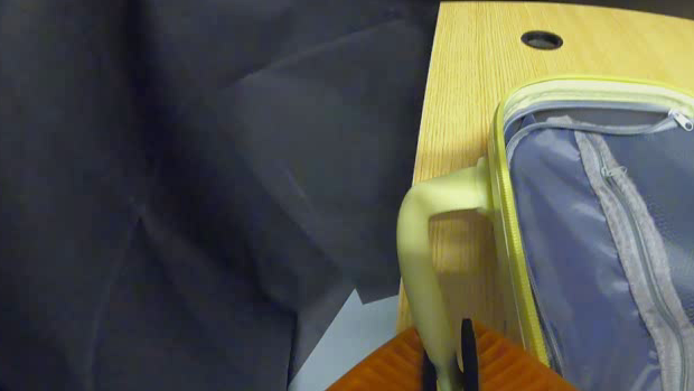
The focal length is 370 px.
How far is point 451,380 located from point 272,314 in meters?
0.721

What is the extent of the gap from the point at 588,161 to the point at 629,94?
70 millimetres

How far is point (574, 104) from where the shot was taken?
7.33 inches

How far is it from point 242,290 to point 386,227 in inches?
13.89

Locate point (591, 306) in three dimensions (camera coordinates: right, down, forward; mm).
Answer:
(108, 62, 130)

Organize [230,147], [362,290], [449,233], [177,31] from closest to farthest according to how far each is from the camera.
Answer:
[449,233], [177,31], [230,147], [362,290]

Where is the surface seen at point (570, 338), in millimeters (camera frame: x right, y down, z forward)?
(93, 75, 124)

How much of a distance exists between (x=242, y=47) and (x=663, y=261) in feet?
1.843

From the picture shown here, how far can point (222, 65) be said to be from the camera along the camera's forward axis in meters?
0.490

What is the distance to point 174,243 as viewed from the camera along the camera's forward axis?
0.491 m

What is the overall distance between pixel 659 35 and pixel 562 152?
1.132 feet

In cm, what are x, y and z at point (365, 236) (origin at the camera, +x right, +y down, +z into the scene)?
(4.0, 10.7, 81.3)

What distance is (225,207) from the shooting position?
60.5 centimetres

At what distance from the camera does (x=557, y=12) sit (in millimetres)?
355

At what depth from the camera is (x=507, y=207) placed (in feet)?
0.456

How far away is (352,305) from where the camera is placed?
99.1 centimetres

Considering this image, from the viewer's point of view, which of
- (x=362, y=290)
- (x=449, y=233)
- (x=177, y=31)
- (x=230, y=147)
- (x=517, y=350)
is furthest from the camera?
(x=362, y=290)

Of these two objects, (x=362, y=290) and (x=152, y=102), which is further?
(x=362, y=290)

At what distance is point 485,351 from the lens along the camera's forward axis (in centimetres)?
10.4

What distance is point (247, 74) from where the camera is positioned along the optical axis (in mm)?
516

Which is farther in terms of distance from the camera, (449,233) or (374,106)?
(374,106)

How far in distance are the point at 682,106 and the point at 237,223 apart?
66.0 cm

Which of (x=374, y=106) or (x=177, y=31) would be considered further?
(x=374, y=106)
